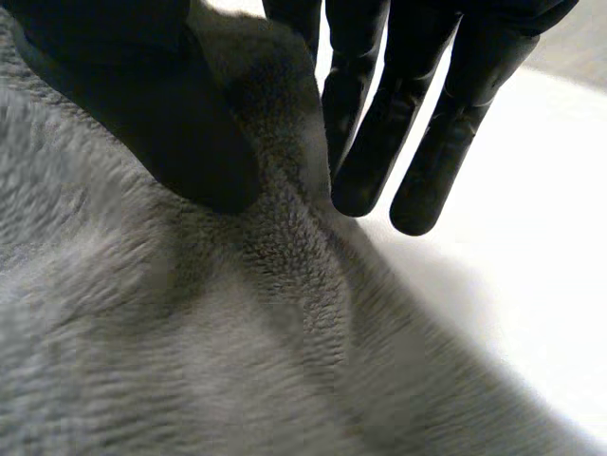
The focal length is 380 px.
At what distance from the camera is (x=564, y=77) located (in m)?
0.543

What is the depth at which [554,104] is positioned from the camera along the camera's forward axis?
1.517 feet

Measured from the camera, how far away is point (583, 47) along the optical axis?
51.5 cm

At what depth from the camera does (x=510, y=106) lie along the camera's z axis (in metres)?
0.450

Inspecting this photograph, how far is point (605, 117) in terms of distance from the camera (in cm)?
43.7

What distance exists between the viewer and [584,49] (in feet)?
1.689

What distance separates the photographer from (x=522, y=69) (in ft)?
1.866
